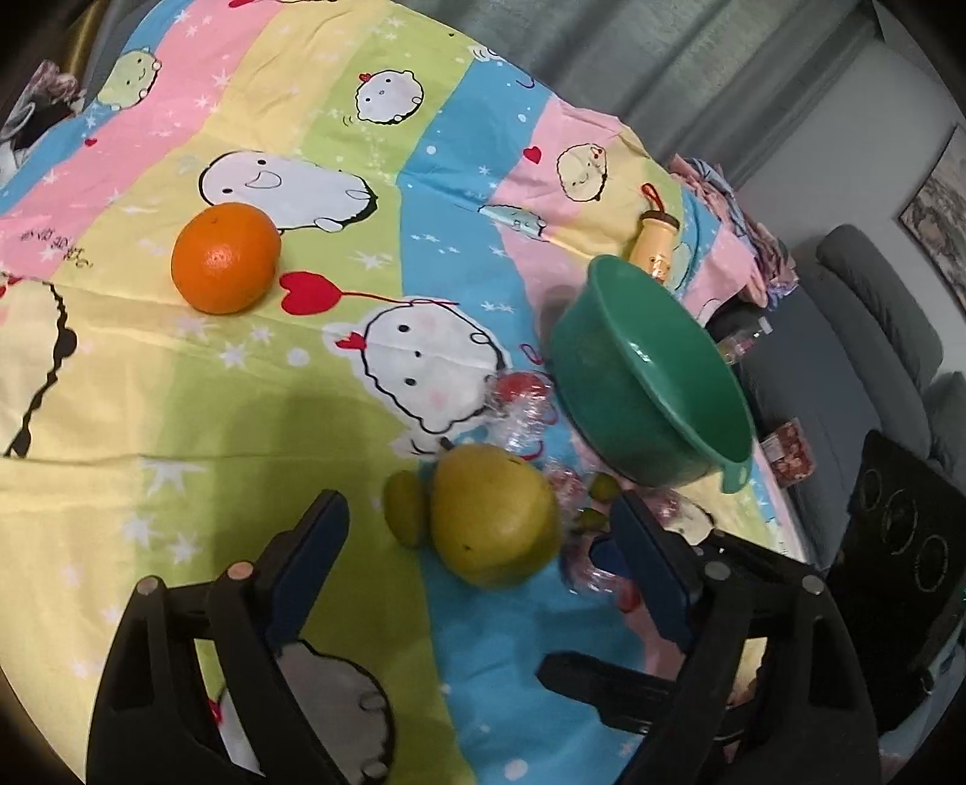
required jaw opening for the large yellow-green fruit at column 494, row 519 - 52 mm
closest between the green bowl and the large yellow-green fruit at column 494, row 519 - the large yellow-green fruit
